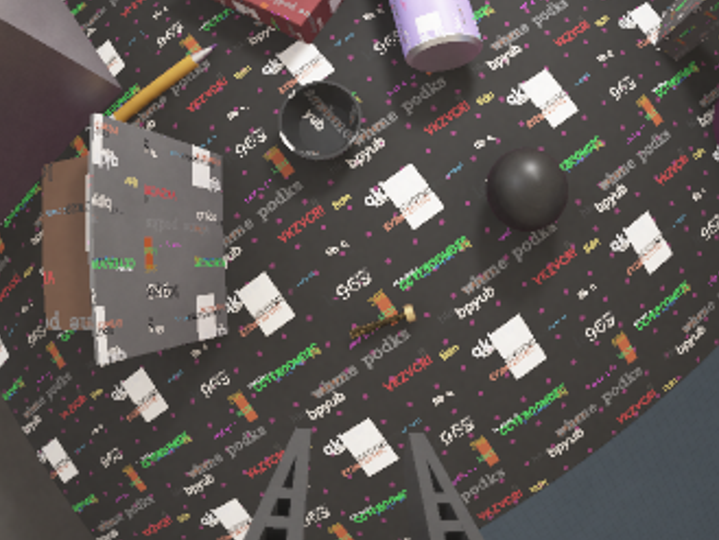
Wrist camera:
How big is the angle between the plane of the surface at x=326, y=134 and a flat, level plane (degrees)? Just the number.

0

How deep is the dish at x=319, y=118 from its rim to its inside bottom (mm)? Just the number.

27

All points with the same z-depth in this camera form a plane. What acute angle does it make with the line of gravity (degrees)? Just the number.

85

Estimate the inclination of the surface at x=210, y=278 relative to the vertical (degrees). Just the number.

11

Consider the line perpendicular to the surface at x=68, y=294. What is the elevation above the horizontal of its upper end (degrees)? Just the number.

90

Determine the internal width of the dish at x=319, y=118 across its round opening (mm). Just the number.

64

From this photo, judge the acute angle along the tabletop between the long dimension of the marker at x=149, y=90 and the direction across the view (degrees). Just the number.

31

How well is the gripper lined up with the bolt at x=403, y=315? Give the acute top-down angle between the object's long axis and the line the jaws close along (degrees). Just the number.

24

